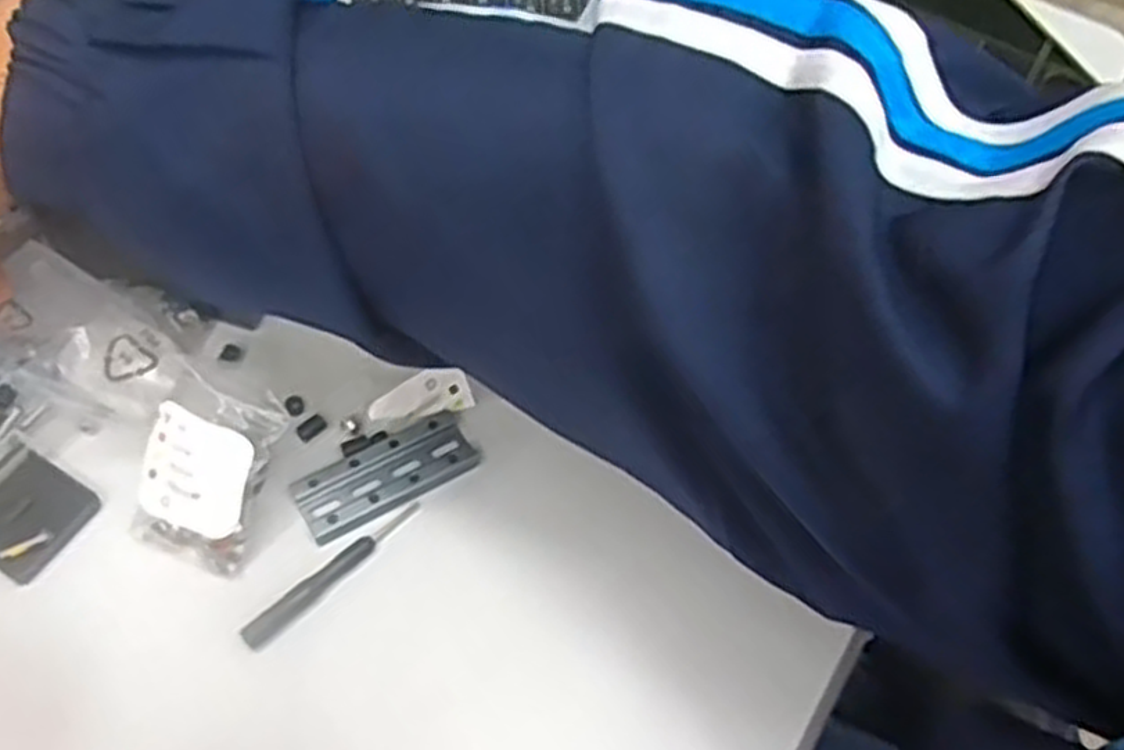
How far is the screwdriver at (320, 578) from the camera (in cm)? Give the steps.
Opposite edges: (245, 645), (420, 504)
True size across the line of sight: about 7.7 cm
Apparent size = sqrt((420 - 245)^2 + (645 - 504)^2) = 225 px
Focal length: about 1010 px
Distance from the camera = focal length * true size / apparent size = 1010 * 7.7 / 225 = 34.6 cm
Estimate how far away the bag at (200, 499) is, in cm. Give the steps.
Opposite edges: (215, 421), (182, 554)
True size across the line of sight: about 4.6 cm
Apparent size = sqrt((215 - 182)^2 + (554 - 421)^2) = 137 px
Distance from the camera = focal length * true size / apparent size = 1010 * 4.6 / 137 = 33.9 cm
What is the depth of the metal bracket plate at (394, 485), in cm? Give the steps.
Opposite edges: (301, 515), (463, 432)
True size across the line of sight: about 6.5 cm
Apparent size = sqrt((463 - 301)^2 + (515 - 432)^2) = 182 px
Distance from the camera = focal length * true size / apparent size = 1010 * 6.5 / 182 = 36.1 cm
